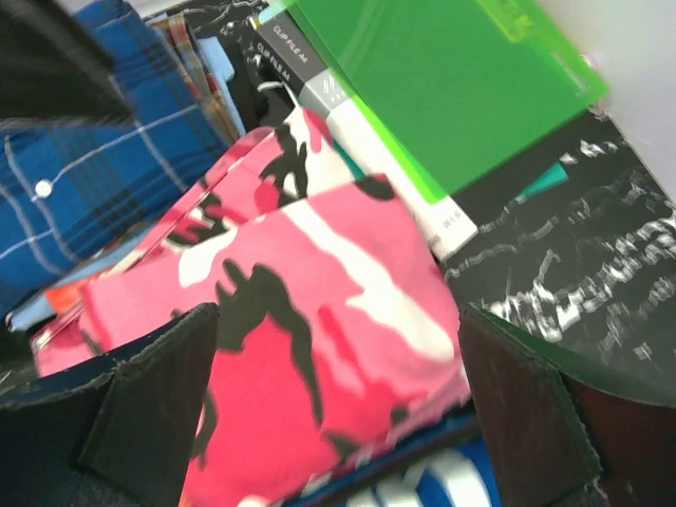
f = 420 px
One statement says the blue plaid shirt at (78, 184) is right of the image centre; another says it is left. Which should be rejected, the second or the first? Answer in JSON.
Answer:
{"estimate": "the first"}
With 12 o'clock as straight ahead, which is closer to the direction of the blue plaid shirt at (78, 184) for a viewer in front of the camera looking back at it: 3 o'clock or 9 o'clock? Answer in JSON.
Answer:
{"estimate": "3 o'clock"}
